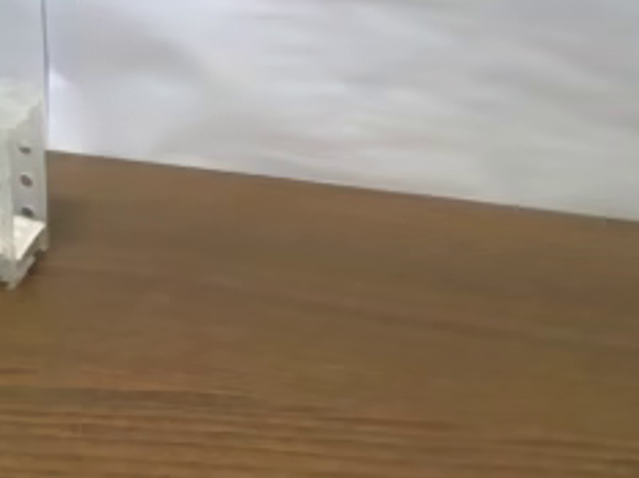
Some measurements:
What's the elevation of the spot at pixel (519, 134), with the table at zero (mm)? Its height is 53 mm.
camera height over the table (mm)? The camera is at 259 mm.
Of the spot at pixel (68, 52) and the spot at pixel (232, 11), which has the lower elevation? It's the spot at pixel (68, 52).
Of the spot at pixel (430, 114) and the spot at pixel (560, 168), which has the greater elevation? The spot at pixel (430, 114) is higher.
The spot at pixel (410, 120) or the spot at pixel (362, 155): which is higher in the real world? It's the spot at pixel (410, 120).
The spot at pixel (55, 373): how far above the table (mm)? It's 0 mm up.
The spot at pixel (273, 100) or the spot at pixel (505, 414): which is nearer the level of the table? The spot at pixel (505, 414) is lower.
